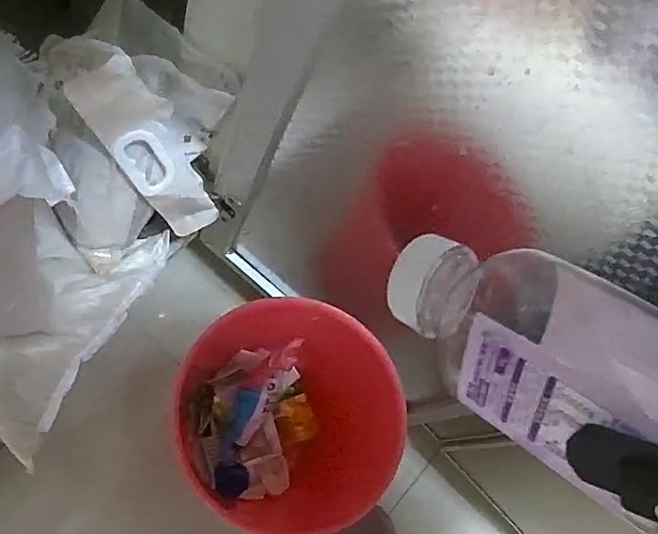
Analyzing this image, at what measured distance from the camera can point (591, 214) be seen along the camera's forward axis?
314 mm

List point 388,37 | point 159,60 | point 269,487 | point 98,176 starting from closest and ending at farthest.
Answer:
point 388,37 < point 159,60 < point 98,176 < point 269,487

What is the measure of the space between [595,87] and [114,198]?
428 millimetres

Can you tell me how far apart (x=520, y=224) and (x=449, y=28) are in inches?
5.60

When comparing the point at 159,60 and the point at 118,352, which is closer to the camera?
the point at 159,60

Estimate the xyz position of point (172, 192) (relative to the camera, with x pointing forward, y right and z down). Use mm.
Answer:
(528, -152, -77)

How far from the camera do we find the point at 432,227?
16.83 inches

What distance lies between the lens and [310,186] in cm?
49.3

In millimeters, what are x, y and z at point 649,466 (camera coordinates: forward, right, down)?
(116, 85, 44)

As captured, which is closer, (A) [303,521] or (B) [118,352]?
(A) [303,521]

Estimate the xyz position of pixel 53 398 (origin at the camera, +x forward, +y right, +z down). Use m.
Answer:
(0.497, -0.282, 0.130)

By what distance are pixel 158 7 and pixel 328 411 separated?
0.47m

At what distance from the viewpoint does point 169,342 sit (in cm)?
68.6

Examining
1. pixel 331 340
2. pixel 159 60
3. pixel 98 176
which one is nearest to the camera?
pixel 159 60

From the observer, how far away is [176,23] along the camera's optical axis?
0.42 metres

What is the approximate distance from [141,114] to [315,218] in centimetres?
18.8

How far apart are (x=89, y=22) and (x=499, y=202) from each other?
1.173 feet

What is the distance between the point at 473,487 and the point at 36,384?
0.60m

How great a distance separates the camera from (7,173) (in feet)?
0.97

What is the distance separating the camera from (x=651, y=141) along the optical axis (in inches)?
9.87

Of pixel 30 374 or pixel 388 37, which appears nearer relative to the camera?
pixel 388 37

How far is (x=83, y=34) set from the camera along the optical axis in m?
0.41

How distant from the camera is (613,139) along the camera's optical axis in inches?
10.53
